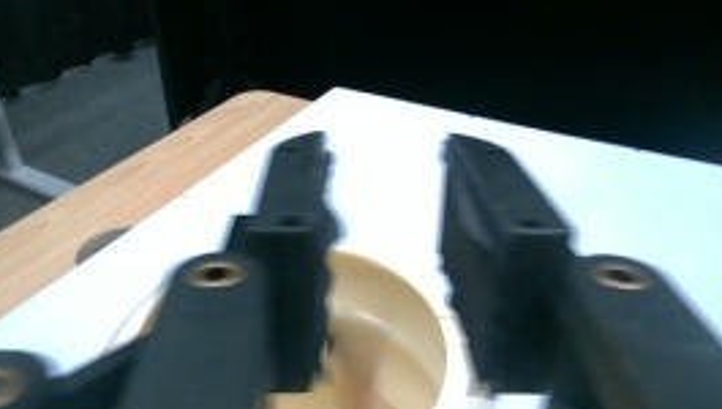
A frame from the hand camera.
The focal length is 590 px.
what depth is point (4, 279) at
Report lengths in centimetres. 34.5 centimetres.
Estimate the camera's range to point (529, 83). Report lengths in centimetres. 85.7 centimetres.
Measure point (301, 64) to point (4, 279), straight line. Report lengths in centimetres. 94.4 centimetres.
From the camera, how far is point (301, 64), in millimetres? 1223 millimetres.
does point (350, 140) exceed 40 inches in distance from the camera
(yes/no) No.
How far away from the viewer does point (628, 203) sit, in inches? 14.9 inches.
